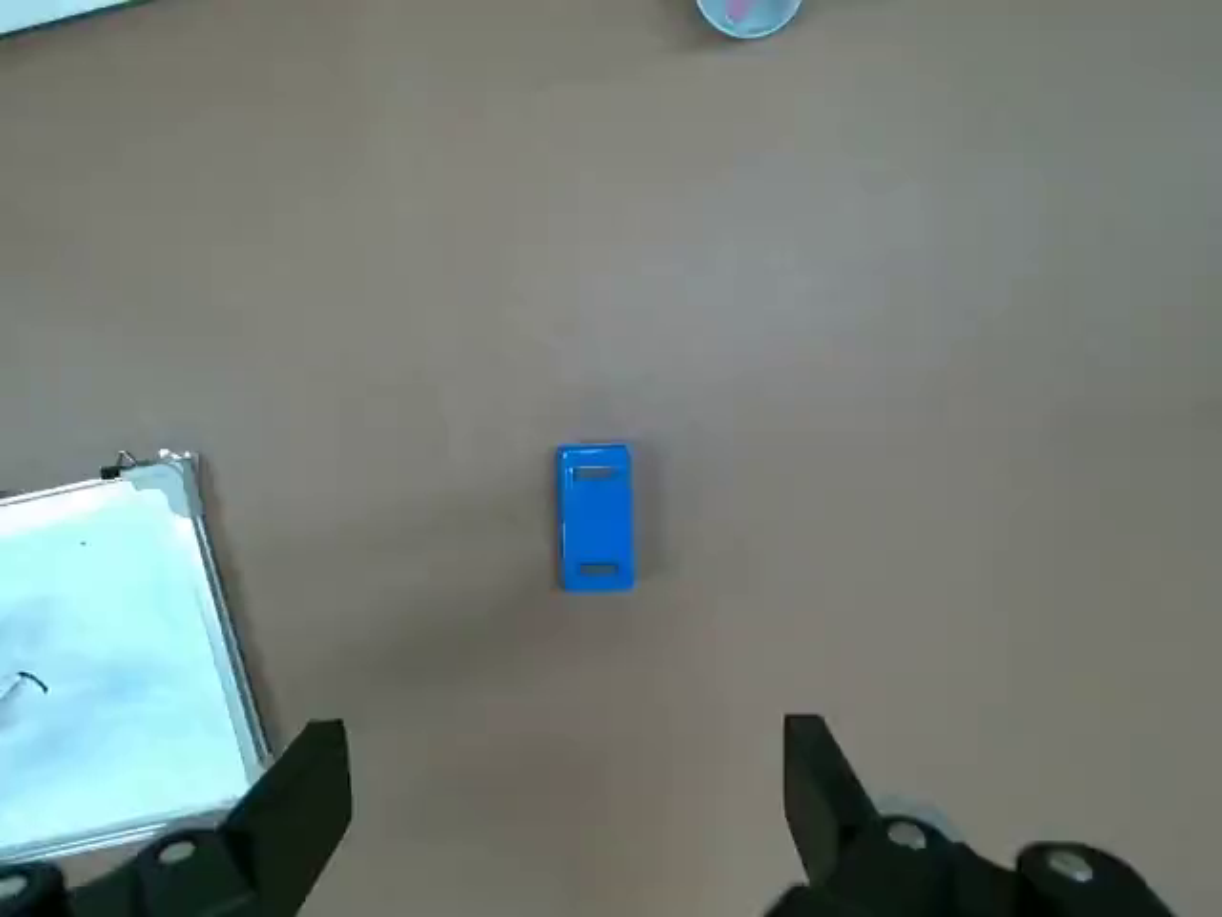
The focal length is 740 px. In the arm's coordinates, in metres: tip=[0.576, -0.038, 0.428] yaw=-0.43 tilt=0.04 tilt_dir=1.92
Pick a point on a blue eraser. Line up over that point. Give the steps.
Blue eraser: at (592, 469)
Where the gripper would land: (618, 489)
Offset right in the image ≈ -0.018 m
Offset up in the image ≈ 0.016 m
Image right, in the arm's axes = (cos(yaw), sin(yaw)) = (cos(-0.43), sin(-0.43)) = (0.909, -0.417)
Image up, in the arm's axes = (-sin(yaw), cos(yaw)) = (0.417, 0.909)
Move = offset right × image right + offset up × image up = -0.018 × (0.909, -0.417) + 0.016 × (0.417, 0.909) = (-0.010, 0.022) m
New position = tip + move = (0.576, -0.038) + (-0.010, 0.022) = (0.566, -0.016) m
Length of the move = √((-0.010)² + 0.022²) = 0.024 m
Lined up already (within 0.02 m)? 0.024 ≥ 0.02, so no
